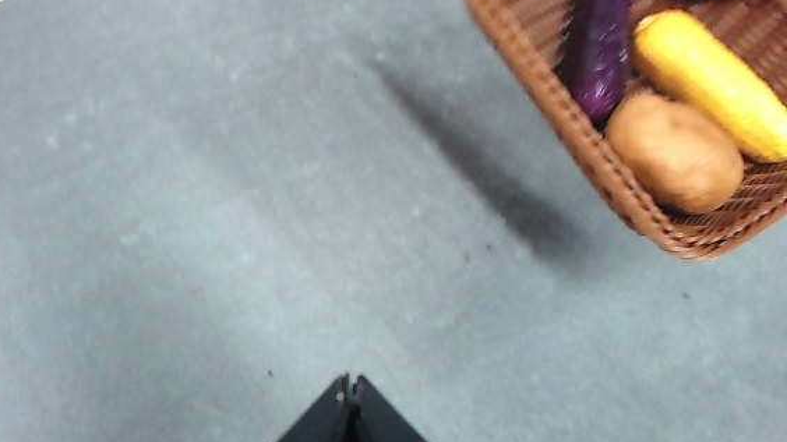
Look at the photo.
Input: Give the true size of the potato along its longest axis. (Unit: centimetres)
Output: 8.1 centimetres
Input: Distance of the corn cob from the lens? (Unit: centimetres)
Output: 37.5 centimetres
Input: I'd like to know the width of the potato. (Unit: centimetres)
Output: 5.5 centimetres
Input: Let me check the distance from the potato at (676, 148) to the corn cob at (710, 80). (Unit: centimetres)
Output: 5.1 centimetres
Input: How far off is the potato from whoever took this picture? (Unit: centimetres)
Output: 36.5 centimetres
